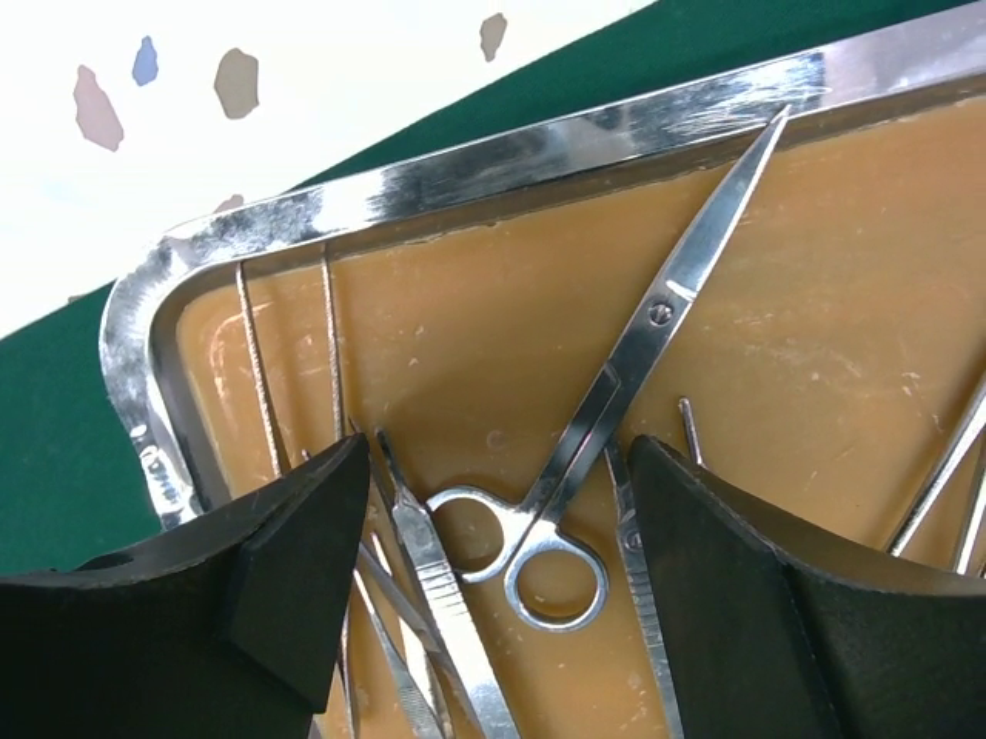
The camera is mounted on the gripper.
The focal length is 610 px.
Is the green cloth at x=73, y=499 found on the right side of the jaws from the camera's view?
No.

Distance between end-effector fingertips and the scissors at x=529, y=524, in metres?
About 0.02 metres from the scissors at x=529, y=524.

